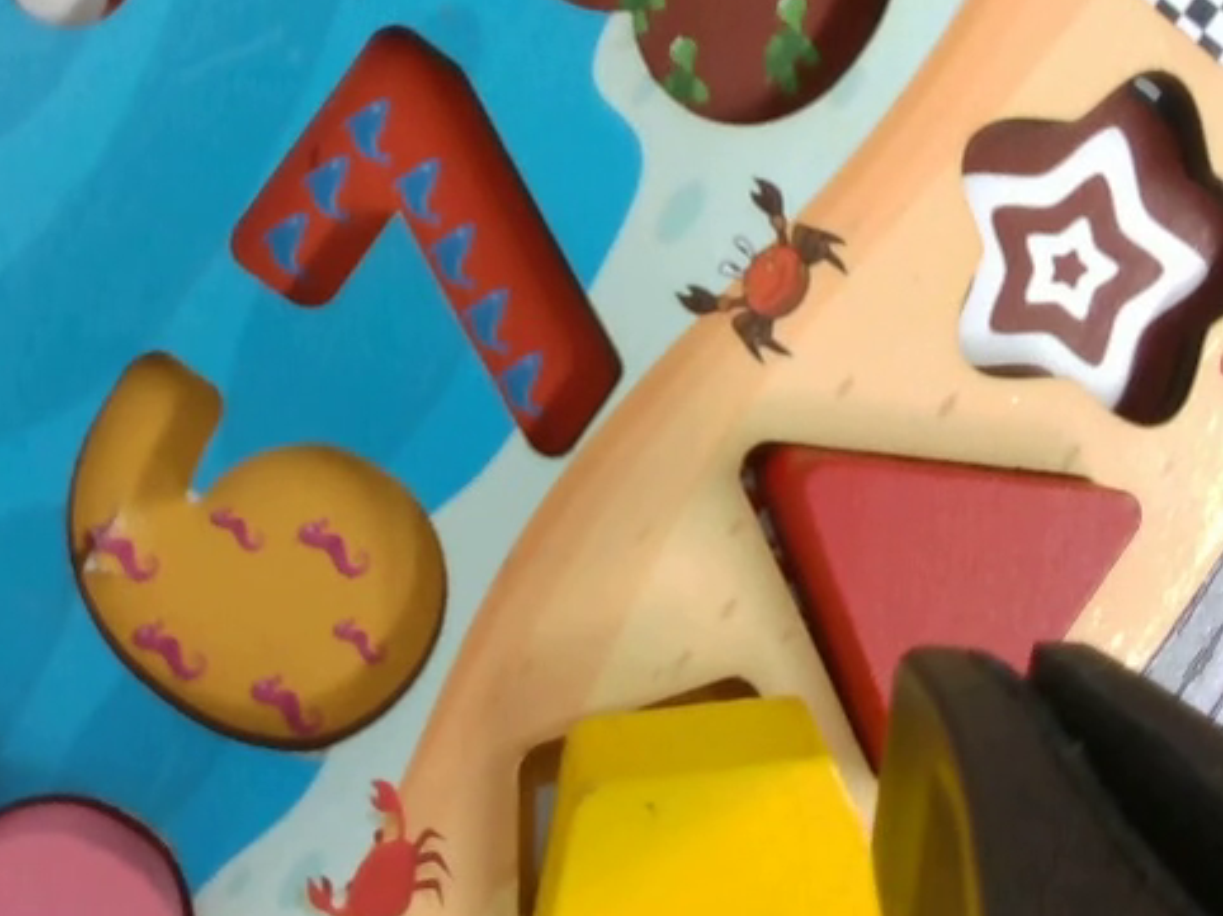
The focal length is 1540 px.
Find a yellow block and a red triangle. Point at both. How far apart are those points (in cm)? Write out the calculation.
Yellow block: pixel (706, 830), depth ≈ 14.6 cm
Red triangle: pixel (909, 551), depth ≈ 15.6 cm
Offset across the image ≈ 3.4 cm
Depth offset = 15.6 - 14.6 = 1.0 cm
Straight-line distance = sqrt(offset across the image^2 + depth offset^2) = sqrt(3.4^2 + 1.0^2) = 3.5 cm
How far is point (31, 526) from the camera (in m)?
0.153
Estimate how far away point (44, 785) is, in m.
0.154
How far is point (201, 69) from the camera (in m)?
0.154
